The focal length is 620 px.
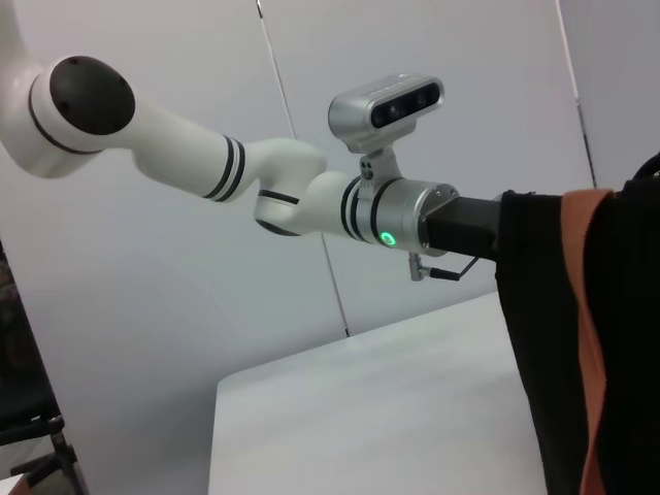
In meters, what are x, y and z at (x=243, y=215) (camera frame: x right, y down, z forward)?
(-0.128, -0.046, 0.855)

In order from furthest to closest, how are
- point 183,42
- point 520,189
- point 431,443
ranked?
1. point 520,189
2. point 183,42
3. point 431,443

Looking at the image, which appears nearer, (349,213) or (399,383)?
(349,213)

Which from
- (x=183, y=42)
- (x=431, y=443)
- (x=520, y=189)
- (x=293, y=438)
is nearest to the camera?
(x=431, y=443)

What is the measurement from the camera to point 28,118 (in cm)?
45.3

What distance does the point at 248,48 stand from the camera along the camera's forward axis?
0.826 meters

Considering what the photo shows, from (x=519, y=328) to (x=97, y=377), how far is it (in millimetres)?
665

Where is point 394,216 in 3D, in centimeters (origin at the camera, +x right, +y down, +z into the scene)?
(4.5, -2.6, 48.8)

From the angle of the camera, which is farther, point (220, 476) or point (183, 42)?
point (183, 42)

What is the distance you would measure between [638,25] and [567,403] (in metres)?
0.627

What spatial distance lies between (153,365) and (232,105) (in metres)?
0.370

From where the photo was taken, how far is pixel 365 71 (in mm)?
856

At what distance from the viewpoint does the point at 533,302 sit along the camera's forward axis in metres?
0.354

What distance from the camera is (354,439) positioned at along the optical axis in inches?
22.30

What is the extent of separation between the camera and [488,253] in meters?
0.438

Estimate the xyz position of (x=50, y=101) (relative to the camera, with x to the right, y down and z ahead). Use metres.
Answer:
(-0.201, -0.103, 0.442)

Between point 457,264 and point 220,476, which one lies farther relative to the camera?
point 457,264

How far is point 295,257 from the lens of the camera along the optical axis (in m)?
0.872

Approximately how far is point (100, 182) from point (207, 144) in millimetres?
360

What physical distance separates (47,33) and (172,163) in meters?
0.409

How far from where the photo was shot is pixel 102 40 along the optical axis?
0.797m

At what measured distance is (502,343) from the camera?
27.80 inches

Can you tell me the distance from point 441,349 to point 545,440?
365mm
